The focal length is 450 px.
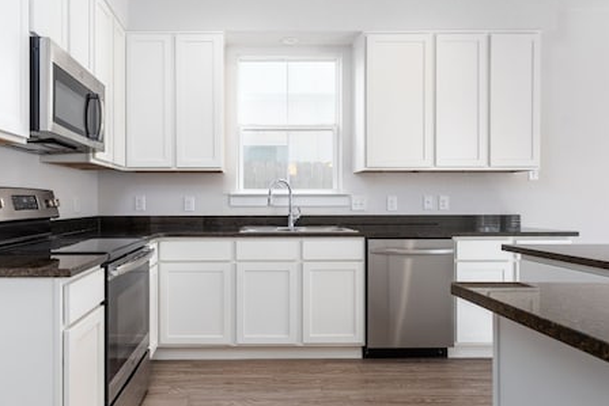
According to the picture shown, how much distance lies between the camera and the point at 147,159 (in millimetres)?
3341

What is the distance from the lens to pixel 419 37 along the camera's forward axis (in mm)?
3530

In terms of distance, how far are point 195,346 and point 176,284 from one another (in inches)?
18.5

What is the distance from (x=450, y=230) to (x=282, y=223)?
1330 mm

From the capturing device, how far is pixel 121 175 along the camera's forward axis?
3610 millimetres

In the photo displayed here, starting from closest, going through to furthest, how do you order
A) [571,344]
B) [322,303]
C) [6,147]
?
[571,344], [6,147], [322,303]

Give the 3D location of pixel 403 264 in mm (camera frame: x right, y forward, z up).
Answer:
(686, 3244, -433)

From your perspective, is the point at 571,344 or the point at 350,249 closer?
the point at 571,344

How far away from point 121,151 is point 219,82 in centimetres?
90

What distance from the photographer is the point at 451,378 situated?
2.97 metres

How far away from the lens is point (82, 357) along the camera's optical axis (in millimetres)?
1588

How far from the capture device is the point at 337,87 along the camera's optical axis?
3.90 meters

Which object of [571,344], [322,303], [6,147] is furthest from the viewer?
[322,303]

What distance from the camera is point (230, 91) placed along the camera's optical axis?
3.79m

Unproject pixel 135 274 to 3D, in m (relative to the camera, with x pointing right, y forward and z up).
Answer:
(-0.88, 2.26, -0.37)

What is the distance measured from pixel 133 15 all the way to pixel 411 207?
106 inches

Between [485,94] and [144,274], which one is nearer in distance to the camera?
[144,274]

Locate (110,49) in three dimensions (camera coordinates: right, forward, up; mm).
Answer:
(-1324, 2970, 1048)

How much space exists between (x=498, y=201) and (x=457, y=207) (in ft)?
1.15

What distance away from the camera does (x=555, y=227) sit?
4.01m

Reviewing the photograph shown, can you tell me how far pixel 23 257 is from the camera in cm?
169

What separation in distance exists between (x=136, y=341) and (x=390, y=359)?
6.02ft

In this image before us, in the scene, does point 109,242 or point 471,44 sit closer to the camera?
point 109,242
